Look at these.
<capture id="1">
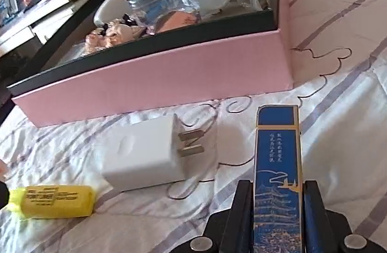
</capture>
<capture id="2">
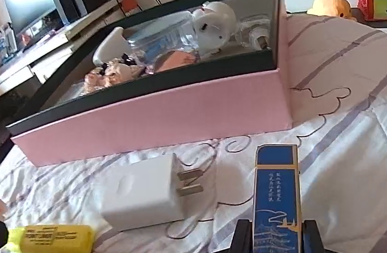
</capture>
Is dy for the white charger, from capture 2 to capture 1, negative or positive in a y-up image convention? Positive.
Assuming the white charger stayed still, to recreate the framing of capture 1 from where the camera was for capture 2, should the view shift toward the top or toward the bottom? Toward the bottom.
